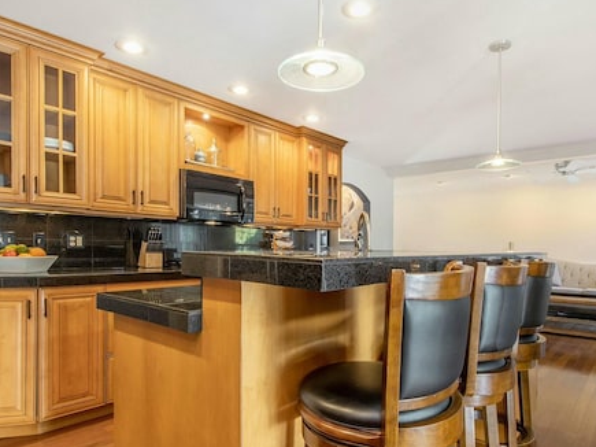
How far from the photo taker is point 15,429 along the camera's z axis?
234 cm

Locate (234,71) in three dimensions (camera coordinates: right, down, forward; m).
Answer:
(-0.51, -1.22, 3.26)

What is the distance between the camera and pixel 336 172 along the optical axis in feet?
16.6

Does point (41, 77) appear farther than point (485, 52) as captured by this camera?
No

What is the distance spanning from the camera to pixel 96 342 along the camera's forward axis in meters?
2.58

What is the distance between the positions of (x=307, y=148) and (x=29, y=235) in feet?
9.30

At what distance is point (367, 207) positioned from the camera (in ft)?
19.6

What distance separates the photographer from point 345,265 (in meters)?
0.96

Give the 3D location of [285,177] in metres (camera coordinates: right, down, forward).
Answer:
(-0.13, -0.50, 4.40)

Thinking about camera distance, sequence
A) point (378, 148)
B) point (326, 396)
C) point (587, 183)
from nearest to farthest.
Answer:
point (326, 396) → point (378, 148) → point (587, 183)

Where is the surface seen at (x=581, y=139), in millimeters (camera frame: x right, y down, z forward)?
(3398, -1001, 4730)

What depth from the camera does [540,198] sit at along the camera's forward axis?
7.65 m

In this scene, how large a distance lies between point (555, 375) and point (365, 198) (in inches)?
129

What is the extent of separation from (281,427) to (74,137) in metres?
2.52

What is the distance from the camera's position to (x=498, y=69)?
363 cm

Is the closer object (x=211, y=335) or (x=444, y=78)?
(x=211, y=335)

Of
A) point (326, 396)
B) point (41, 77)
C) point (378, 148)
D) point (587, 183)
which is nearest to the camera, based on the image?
point (326, 396)

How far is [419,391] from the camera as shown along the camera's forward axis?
3.04ft

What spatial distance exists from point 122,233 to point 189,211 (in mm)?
596

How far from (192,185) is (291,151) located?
1.43 metres

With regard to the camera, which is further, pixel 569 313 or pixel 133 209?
pixel 569 313

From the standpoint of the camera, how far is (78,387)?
8.19 ft

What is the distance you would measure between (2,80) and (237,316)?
2.48m
